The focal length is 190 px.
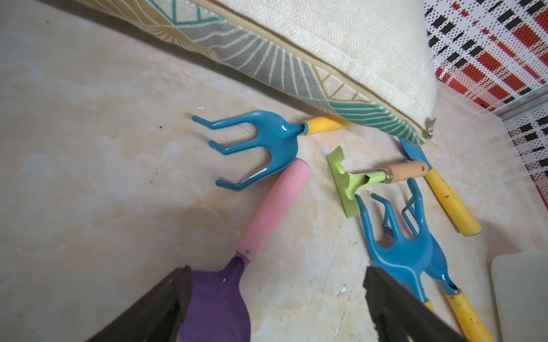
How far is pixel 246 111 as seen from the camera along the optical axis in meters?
0.22

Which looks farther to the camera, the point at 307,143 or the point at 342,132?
the point at 342,132

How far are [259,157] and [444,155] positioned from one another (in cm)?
37.2

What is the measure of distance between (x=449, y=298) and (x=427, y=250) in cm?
7.4

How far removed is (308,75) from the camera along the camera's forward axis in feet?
0.48

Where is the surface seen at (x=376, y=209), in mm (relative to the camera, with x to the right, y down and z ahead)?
(127, 48, 244)

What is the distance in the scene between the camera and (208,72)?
0.22 metres

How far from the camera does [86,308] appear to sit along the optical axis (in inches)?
4.65

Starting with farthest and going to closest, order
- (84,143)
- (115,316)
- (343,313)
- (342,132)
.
(342,132) > (343,313) > (84,143) > (115,316)

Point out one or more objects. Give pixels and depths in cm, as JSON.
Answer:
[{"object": "small green rake", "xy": [350, 180], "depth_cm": 21.6}]

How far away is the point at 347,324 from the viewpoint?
0.18 m

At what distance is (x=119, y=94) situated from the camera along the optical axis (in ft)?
0.56

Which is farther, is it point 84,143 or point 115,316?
point 84,143

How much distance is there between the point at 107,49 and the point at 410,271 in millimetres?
367

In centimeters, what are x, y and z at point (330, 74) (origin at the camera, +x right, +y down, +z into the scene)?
(4.1, -6.7, 14.6)

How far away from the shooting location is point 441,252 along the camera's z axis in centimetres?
24.5

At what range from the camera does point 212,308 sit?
0.13 meters

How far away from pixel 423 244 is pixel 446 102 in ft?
1.37
